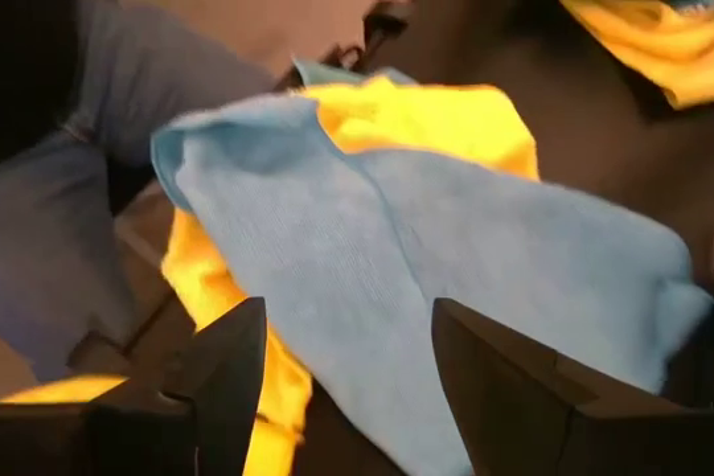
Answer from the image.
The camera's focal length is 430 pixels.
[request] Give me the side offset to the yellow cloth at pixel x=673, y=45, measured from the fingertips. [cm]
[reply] Right by 25.9 cm.
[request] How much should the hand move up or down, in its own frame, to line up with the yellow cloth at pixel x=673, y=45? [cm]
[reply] Up by 8.1 cm.
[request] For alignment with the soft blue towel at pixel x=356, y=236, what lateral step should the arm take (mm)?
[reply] Right by 12 mm.
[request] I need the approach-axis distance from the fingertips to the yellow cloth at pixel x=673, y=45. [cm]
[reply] 25.4 cm.
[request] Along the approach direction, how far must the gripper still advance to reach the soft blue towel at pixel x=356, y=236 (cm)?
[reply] 11.2 cm.
